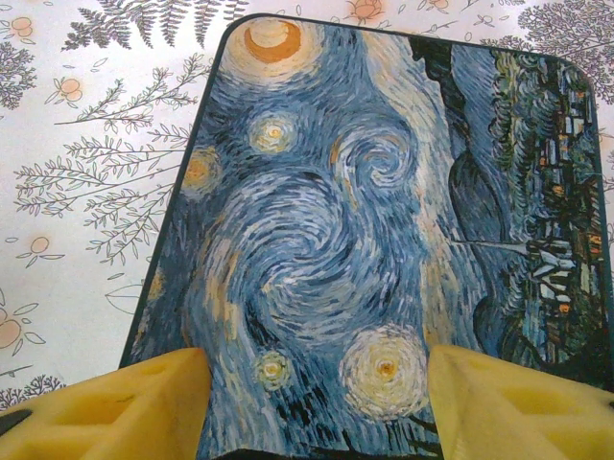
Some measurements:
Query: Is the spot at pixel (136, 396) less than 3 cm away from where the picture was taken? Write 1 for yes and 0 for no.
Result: 0
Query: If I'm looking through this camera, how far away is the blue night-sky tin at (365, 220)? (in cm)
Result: roughly 18.7 cm
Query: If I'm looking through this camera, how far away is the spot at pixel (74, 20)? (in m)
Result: roughly 0.228 m
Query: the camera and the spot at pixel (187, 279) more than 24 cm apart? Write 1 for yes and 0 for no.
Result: 0
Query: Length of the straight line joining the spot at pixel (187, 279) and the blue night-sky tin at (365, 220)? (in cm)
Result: roughly 9.0 cm
